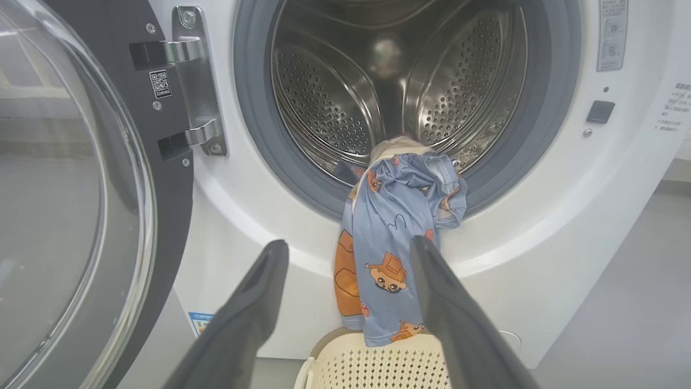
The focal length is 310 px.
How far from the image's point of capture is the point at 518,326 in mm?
435

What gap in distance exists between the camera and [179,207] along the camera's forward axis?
29.5 centimetres

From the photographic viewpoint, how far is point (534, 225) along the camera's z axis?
35.8 cm

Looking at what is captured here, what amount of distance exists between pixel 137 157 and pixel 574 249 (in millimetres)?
470

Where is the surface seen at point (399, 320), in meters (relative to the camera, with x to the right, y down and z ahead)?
(0.072, 0.166, 0.387)

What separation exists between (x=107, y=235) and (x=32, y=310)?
62 mm

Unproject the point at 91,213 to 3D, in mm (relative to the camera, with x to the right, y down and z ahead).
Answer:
(-178, 14, 217)

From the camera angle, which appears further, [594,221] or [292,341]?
[292,341]

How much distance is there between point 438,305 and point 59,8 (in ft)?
0.848

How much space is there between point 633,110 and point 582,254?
176mm

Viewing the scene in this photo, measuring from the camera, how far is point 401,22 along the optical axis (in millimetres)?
588

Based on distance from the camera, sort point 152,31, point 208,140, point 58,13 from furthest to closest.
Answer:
point 208,140, point 152,31, point 58,13

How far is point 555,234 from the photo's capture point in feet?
1.142

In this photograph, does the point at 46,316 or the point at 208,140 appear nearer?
the point at 46,316

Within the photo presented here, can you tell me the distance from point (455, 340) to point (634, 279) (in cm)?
100.0

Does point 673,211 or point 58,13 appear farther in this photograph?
point 673,211

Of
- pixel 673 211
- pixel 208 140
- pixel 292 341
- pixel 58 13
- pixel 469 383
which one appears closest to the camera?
pixel 469 383

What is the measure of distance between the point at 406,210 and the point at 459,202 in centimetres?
6.6

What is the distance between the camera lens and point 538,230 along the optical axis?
0.356m

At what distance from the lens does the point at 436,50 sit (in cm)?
60.7

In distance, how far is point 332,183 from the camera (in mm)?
401

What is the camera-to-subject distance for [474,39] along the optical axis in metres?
0.593

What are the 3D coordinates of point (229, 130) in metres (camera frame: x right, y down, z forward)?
(-0.122, -0.067, 0.335)
